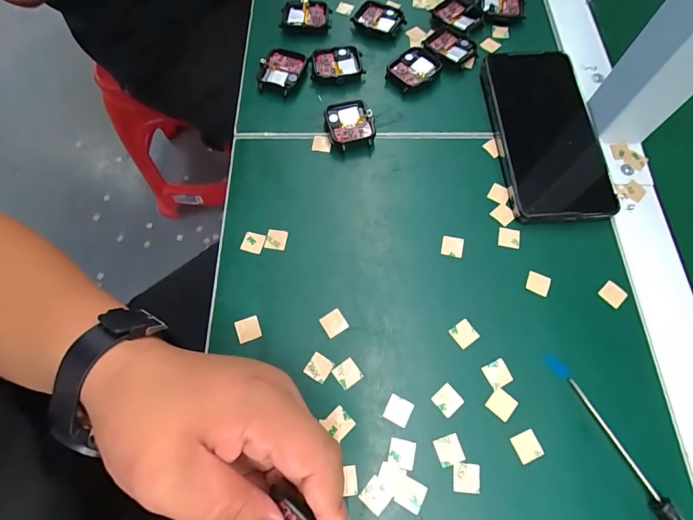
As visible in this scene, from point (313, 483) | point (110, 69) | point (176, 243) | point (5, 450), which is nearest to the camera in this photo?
point (313, 483)

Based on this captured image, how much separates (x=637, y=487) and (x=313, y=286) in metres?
0.231

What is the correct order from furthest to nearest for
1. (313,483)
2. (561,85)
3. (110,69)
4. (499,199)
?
(110,69)
(561,85)
(499,199)
(313,483)

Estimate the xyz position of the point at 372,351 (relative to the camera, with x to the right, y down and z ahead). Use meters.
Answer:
(0.018, 0.061, 0.258)

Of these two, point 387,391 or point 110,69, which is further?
point 110,69

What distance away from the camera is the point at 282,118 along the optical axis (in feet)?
1.087

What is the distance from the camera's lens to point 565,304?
0.270m

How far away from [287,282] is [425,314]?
3.93 inches

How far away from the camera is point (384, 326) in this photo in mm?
263

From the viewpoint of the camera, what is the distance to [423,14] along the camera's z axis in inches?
14.95

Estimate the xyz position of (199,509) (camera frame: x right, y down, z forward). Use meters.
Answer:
(-0.063, 0.107, 0.168)

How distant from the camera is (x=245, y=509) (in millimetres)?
177

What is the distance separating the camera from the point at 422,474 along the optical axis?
231mm

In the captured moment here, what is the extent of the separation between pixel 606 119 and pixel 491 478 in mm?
276

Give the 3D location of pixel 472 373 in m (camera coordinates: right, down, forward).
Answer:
(0.083, 0.075, 0.252)

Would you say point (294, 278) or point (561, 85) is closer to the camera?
point (294, 278)

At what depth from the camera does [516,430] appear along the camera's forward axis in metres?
0.239

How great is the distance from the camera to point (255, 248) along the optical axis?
286 mm

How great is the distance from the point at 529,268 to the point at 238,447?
8.80 inches

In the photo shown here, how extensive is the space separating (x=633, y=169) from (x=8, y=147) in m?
1.653

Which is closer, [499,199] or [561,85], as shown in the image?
[499,199]

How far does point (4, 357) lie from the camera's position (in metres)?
0.249

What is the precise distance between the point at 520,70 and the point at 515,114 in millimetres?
38
